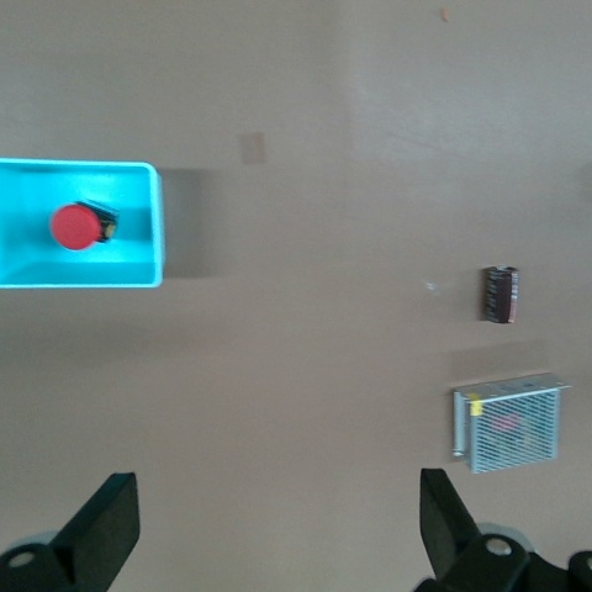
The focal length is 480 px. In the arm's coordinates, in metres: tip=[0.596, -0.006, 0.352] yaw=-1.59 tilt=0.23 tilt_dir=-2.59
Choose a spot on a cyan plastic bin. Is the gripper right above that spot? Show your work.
Cyan plastic bin: at (16, 191)
Where the gripper would land: (259, 267)
Offset right in the picture ≈ -0.221 m
Offset up in the picture ≈ 0.085 m
Picture right, in the arm's axes = (cos(yaw), sin(yaw)) = (cos(-1.59), sin(-1.59)) = (-0.019, -1.000)
Picture up, in the arm's axes = (-sin(yaw), cos(yaw)) = (1.000, -0.019)
Move = offset right × picture right + offset up × picture up = -0.221 × (-0.019, -1.000) + 0.085 × (1.000, -0.019) = (0.089, 0.219) m
Goal = tip + move = (0.596, -0.006) + (0.089, 0.219) = (0.685, 0.213) m
Length of the move = √(0.089² + 0.219²) = 0.236 m
Lined up (within 0.02 m)? 0.236 ≥ 0.02, so no
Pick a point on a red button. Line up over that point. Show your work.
Red button: at (77, 228)
Where the gripper would land: (259, 267)
Offset right in the picture ≈ -0.150 m
Offset up in the picture ≈ 0.056 m
Picture right, in the arm's axes = (cos(yaw), sin(yaw)) = (cos(-1.59), sin(-1.59)) = (-0.019, -1.000)
Picture up, in the arm's axes = (-sin(yaw), cos(yaw)) = (1.000, -0.019)
Move = offset right × picture right + offset up × picture up = -0.150 × (-0.019, -1.000) + 0.056 × (1.000, -0.019) = (0.059, 0.149) m
Goal = tip + move = (0.596, -0.006) + (0.059, 0.149) = (0.655, 0.143) m
Length of the move = √(0.059² + 0.149²) = 0.160 m
Already lined up (within 0.02 m)? 0.160 ≥ 0.02, so no
